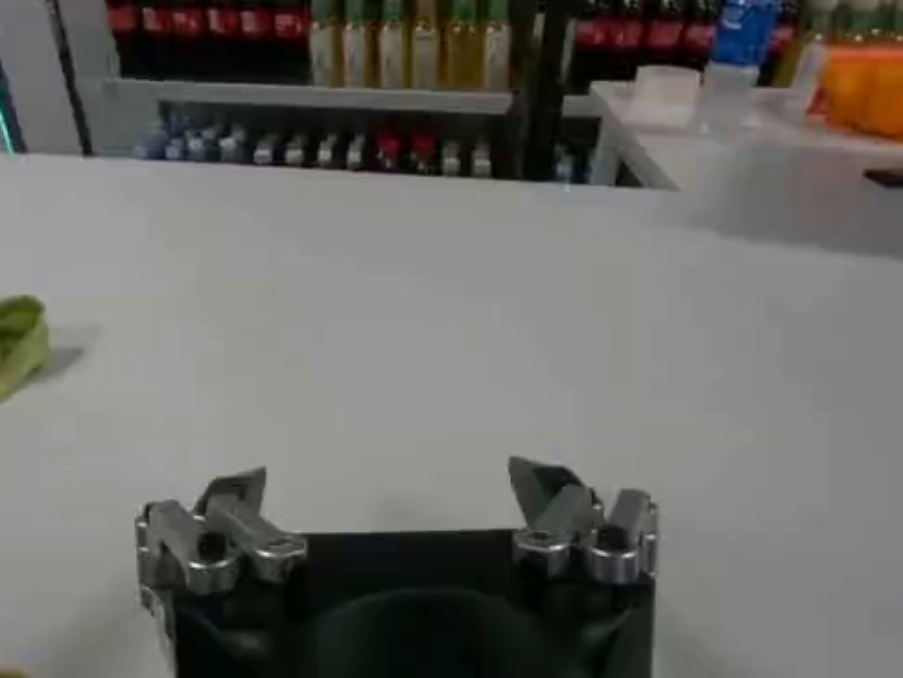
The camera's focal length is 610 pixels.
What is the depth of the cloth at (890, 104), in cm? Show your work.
True size: about 10.0 cm
Endpoints: (889, 137), (893, 61)
Size in the image = sqrt((893 - 889)^2 + (137 - 61)^2) = 76 px
Distance = focal length * true size / size in the image = 610 * 10.0 / 76 = 80.3 cm
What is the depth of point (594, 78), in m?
1.26
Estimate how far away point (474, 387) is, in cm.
36.1
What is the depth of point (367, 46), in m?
1.25
